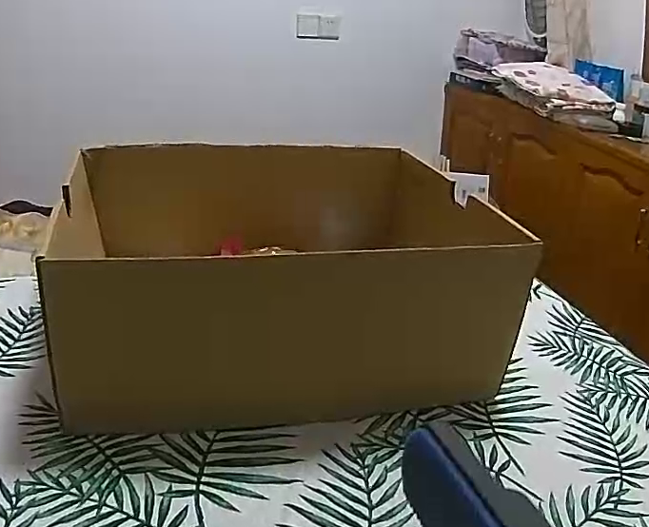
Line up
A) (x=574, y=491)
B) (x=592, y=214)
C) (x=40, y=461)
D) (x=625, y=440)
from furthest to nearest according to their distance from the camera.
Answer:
(x=592, y=214) → (x=625, y=440) → (x=574, y=491) → (x=40, y=461)

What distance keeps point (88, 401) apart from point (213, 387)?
75 millimetres

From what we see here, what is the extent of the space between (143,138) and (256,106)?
446 millimetres

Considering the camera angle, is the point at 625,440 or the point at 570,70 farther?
the point at 570,70

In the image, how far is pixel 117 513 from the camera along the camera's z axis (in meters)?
0.279

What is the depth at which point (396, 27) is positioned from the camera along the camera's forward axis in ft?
7.274

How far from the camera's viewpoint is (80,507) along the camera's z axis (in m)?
0.277

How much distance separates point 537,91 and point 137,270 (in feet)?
5.938

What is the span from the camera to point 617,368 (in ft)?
1.542

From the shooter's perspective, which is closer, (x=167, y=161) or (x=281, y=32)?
(x=167, y=161)

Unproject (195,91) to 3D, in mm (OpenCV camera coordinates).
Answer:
(-454, -632, 2048)

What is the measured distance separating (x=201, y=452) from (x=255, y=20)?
1963mm

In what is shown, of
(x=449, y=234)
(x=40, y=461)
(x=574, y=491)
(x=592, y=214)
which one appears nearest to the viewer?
(x=40, y=461)

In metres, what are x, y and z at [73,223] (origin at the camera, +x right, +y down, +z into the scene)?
(-0.172, -0.028, 0.377)

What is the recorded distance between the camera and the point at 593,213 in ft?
5.498

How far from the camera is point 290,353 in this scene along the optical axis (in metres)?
0.339

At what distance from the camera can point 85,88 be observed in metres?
1.893

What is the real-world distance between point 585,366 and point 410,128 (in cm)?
207.2

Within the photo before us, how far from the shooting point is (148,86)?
197.7 cm

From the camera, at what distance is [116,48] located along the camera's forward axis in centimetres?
187.5

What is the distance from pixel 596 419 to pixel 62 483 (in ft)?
1.227

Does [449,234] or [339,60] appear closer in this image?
[449,234]

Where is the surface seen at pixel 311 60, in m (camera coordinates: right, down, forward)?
(-0.023, -0.770, 2.154)
